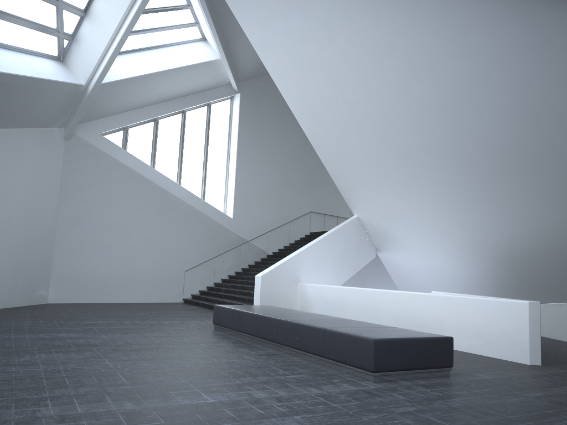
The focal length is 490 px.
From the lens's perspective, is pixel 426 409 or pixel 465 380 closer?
pixel 426 409

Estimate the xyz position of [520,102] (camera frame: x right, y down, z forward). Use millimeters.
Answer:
(4184, -1943, 8678)

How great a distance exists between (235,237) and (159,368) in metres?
15.5

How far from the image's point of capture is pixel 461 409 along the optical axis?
531 cm

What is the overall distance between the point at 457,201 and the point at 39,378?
34.1 feet

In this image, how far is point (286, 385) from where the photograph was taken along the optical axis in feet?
19.7

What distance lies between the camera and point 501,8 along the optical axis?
7530 millimetres

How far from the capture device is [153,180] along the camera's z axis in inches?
762

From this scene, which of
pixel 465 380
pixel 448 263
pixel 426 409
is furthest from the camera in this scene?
pixel 448 263

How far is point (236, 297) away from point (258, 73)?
37.3 feet

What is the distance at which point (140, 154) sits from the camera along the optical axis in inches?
775

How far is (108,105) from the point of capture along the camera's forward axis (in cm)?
1753

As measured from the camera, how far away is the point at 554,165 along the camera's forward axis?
9214 mm

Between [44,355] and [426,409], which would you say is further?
[44,355]

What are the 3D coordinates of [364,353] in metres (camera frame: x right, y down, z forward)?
(1.09, 1.89, 6.57)

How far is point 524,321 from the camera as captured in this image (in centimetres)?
866

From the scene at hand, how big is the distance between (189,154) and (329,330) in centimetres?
1542

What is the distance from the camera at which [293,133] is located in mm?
25198

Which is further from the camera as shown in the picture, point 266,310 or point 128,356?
point 266,310

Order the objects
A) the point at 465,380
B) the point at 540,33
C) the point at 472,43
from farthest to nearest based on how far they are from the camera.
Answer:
the point at 472,43 → the point at 540,33 → the point at 465,380

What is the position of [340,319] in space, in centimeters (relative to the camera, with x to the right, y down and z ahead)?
(107, 200, 920)

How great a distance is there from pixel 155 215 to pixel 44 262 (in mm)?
4597

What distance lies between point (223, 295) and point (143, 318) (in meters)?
5.35
